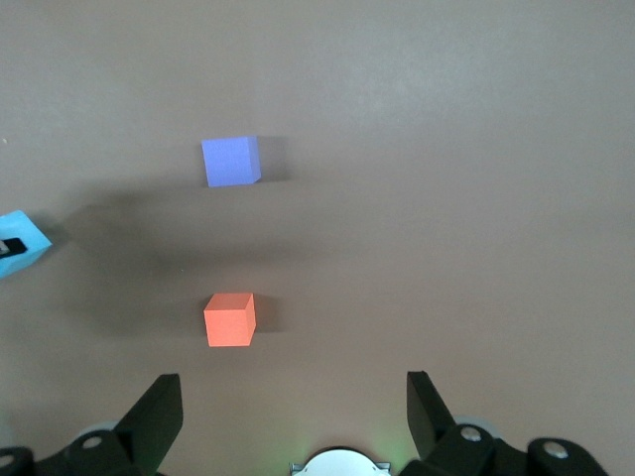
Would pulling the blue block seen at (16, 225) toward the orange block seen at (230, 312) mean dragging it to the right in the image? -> Yes.
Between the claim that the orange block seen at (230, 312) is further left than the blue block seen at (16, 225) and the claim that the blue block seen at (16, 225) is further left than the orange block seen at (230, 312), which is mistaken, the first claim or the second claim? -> The first claim.
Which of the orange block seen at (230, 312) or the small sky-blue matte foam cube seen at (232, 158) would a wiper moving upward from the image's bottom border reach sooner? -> The orange block.
